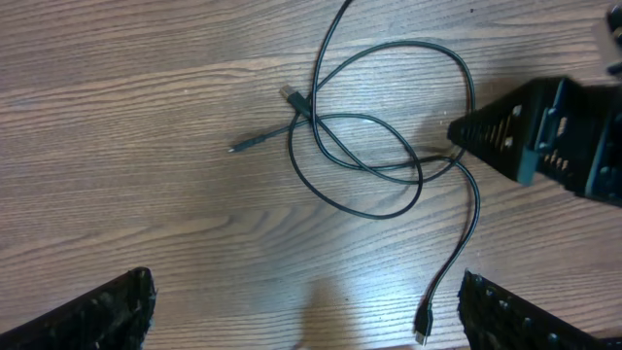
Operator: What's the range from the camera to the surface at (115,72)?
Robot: As far as I can tell, the surface at (115,72) is 0.329 meters from the camera.
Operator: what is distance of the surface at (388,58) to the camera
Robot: The z-distance from the camera to the surface at (388,58) is 0.325 meters.
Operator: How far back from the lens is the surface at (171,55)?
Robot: The surface at (171,55) has a depth from the camera of 0.326 meters.
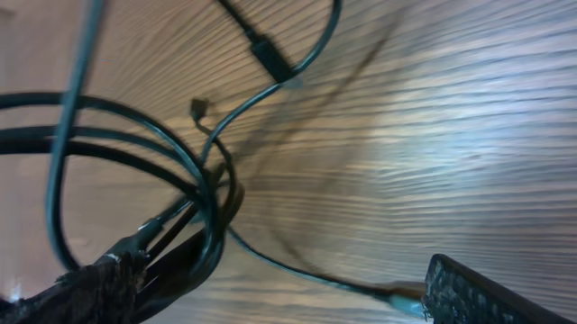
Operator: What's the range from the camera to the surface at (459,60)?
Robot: As far as I can tell, the surface at (459,60) is 0.170 meters from the camera.
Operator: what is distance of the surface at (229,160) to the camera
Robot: The z-distance from the camera to the surface at (229,160) is 0.283 meters.
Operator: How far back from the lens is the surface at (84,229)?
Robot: The surface at (84,229) has a depth from the camera of 0.492 meters.
